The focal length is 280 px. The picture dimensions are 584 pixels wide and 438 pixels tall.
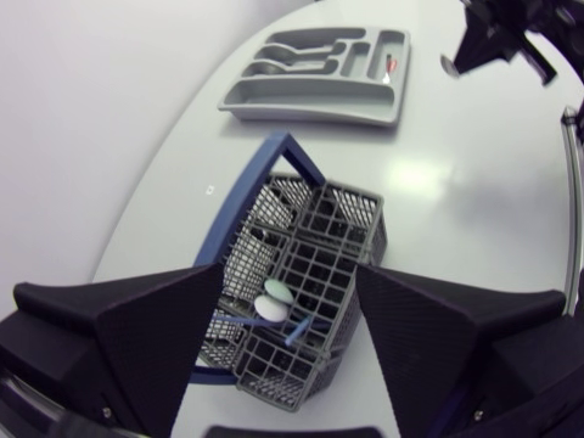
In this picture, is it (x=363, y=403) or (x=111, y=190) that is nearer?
(x=363, y=403)

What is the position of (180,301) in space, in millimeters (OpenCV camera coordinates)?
(-31, 24, 72)

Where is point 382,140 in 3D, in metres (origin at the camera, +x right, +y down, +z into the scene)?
(0.146, -0.124, 0.413)

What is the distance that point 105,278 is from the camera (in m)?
0.54

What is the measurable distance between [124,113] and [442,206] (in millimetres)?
697

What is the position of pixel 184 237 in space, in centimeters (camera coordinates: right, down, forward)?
(-20.2, 3.8, 49.2)

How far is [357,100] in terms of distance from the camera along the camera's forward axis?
1.514 ft

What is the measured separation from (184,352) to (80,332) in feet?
0.13

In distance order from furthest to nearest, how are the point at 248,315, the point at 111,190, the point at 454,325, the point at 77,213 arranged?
the point at 111,190
the point at 77,213
the point at 248,315
the point at 454,325

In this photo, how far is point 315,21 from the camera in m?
0.65

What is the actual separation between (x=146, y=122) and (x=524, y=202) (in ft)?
2.67

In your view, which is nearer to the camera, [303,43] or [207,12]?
[303,43]

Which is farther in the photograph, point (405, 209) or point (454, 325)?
point (405, 209)

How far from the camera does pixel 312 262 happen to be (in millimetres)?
249

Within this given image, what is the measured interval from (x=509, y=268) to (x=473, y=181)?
0.436ft

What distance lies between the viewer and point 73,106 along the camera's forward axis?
430mm

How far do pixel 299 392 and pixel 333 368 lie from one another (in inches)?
3.26

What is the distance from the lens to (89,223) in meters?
0.54

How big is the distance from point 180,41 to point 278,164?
509mm

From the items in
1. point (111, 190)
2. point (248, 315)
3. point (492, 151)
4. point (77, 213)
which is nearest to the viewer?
point (248, 315)

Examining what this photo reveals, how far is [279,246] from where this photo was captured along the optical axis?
27.0 cm

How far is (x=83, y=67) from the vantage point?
41.4 centimetres

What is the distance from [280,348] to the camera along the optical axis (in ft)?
0.77
